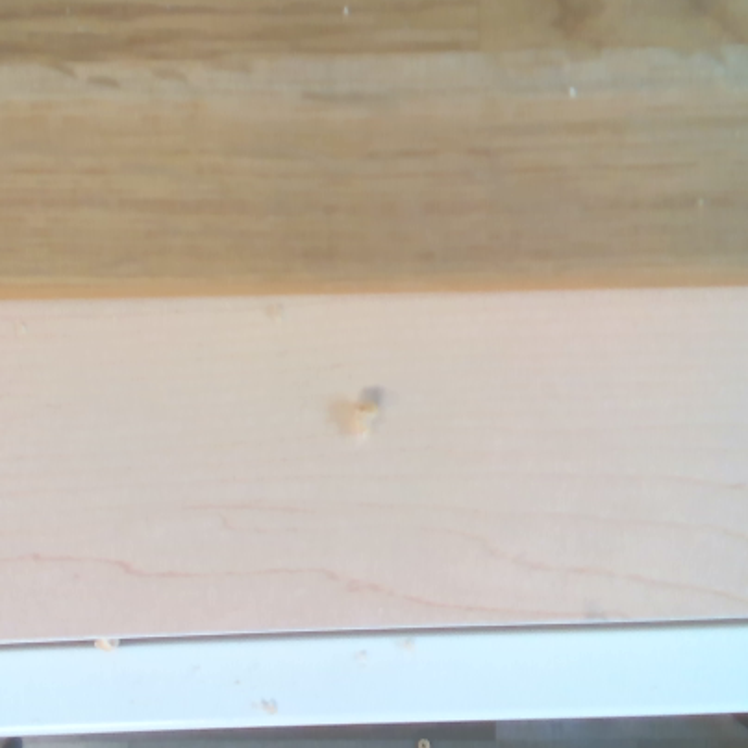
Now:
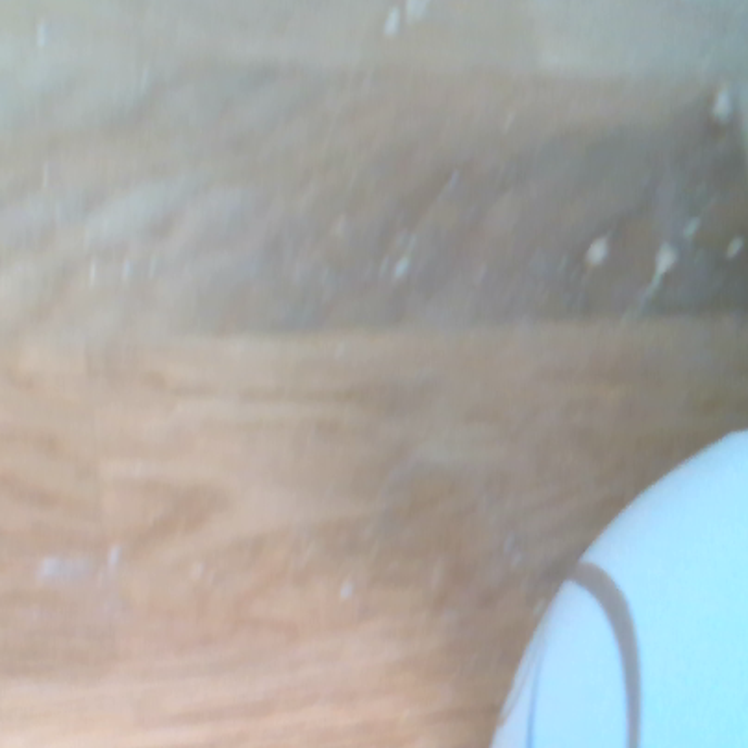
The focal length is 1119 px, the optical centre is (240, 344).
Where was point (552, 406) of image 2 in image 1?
out of view
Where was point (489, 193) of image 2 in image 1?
out of view
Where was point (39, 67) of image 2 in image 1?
out of view
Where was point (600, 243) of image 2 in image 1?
out of view
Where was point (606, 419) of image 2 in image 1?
out of view
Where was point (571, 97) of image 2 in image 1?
out of view
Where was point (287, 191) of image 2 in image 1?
out of view
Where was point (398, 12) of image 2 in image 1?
out of view
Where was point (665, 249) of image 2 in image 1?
out of view
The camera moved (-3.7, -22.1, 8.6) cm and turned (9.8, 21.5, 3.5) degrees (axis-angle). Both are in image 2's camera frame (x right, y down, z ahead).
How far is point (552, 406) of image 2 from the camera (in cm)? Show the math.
Same point in image 1: out of view, so can't triangulate
Estimated depth ≈ 21.1 cm
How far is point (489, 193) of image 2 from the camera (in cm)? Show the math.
Same point in image 1: out of view, so can't triangulate
Estimated depth ≈ 21.5 cm
